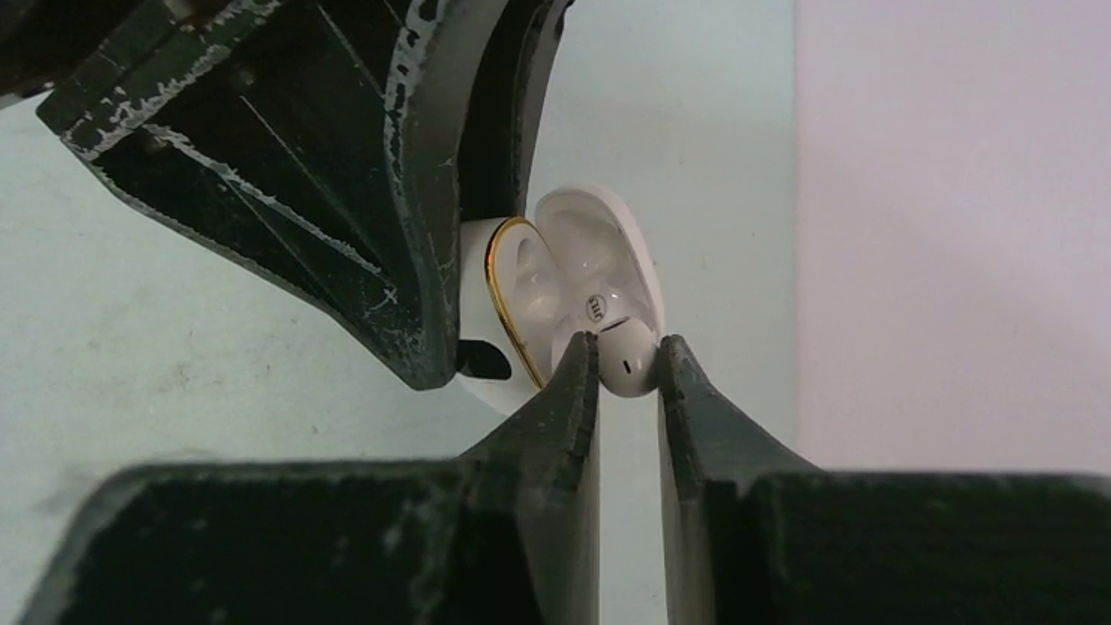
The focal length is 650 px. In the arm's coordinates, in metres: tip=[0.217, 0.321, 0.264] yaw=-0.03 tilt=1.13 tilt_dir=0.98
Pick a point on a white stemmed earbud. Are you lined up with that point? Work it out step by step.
White stemmed earbud: pixel (625, 339)
Going straight down, the gripper lands at: (253, 300)
Offset right in the picture ≈ -0.007 m (measured in the arm's xy plane; from this camera angle, the point appears right of the landing spot)
Offset up in the picture ≈ 0.003 m
Picture right, in the arm's axes = (cos(yaw), sin(yaw)) = (cos(-0.03), sin(-0.03)) = (1.000, -0.030)
Picture up, in the arm's axes = (-sin(yaw), cos(yaw)) = (0.030, 1.000)
Move = offset right · picture right + offset up · picture up = -0.007 · (1.000, -0.030) + 0.003 · (0.030, 1.000) = (-0.007, 0.003) m
Target = tip + move = (0.217, 0.321) + (-0.007, 0.003) = (0.210, 0.324) m
Length of the move = √((-0.007)² + 0.003²) = 0.008 m
Lined up (within 0.02 m)? 0.008 < 0.02, so yes
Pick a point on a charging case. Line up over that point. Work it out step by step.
Charging case: pixel (559, 276)
Going straight down, the gripper lands at: (253, 300)
Offset right in the picture ≈ -0.010 m (measured in the arm's xy plane; from this camera angle, the point appears right of the landing spot)
Offset up in the picture ≈ 0.016 m
Picture right, in the arm's axes = (cos(yaw), sin(yaw)) = (cos(-0.03), sin(-0.03)) = (1.000, -0.030)
Picture up, in the arm's axes = (-sin(yaw), cos(yaw)) = (0.030, 1.000)
Move = offset right · picture right + offset up · picture up = -0.010 · (1.000, -0.030) + 0.016 · (0.030, 1.000) = (-0.010, 0.016) m
Target = tip + move = (0.217, 0.321) + (-0.010, 0.016) = (0.207, 0.337) m
Length of the move = √((-0.010)² + 0.016²) = 0.019 m
Already lined up (within 0.02 m)? 0.019 < 0.02, so yes
